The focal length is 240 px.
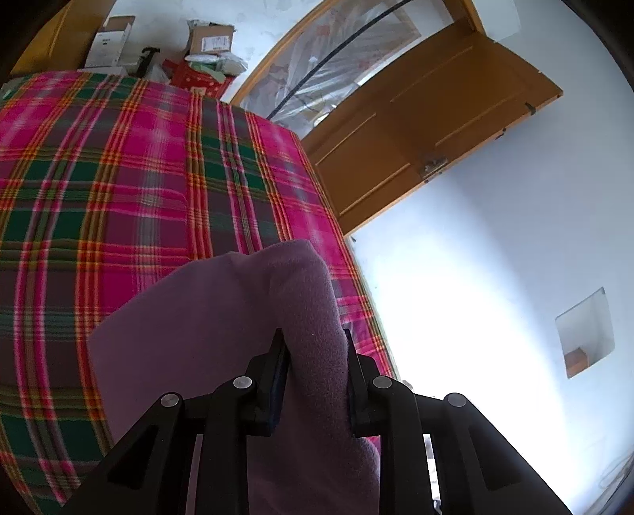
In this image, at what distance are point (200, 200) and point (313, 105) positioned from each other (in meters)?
1.86

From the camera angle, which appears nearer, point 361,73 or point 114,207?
point 114,207

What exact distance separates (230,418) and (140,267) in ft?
0.68

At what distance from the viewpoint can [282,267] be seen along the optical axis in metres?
0.12

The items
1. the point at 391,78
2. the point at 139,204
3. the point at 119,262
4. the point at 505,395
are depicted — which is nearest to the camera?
the point at 119,262

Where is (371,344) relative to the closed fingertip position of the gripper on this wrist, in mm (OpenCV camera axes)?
(96, 93, 275)

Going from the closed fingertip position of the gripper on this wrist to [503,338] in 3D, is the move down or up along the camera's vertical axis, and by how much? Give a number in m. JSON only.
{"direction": "down", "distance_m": 0.348}

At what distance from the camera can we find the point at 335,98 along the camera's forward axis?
64.03 inches

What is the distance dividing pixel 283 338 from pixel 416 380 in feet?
5.39

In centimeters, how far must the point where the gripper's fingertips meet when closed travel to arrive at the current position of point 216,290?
7.0

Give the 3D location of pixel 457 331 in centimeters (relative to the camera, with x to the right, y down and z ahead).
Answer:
(84.8, 36.2, 125.8)

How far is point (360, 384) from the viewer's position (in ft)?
0.27

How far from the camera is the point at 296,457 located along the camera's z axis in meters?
0.09

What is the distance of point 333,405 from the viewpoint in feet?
0.27

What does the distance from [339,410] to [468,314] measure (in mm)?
1453

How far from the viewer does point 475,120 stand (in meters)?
0.92

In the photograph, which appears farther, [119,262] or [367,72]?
[367,72]

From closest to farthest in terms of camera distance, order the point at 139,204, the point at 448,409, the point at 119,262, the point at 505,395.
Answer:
the point at 448,409
the point at 119,262
the point at 139,204
the point at 505,395

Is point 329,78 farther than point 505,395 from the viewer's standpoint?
Yes

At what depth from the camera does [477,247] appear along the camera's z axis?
3.859ft

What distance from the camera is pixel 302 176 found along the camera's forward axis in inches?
19.77

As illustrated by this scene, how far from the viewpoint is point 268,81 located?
4.250 ft

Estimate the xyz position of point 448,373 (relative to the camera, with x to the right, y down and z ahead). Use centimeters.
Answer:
(83.4, 64.7, 127.4)

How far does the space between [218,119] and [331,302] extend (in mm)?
468

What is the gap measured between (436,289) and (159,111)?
1520 millimetres

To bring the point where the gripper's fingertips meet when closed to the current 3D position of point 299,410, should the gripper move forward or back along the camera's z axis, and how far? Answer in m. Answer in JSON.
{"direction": "back", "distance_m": 0.040}

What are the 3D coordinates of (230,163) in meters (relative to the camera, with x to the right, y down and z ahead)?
(-0.144, -0.180, 0.359)
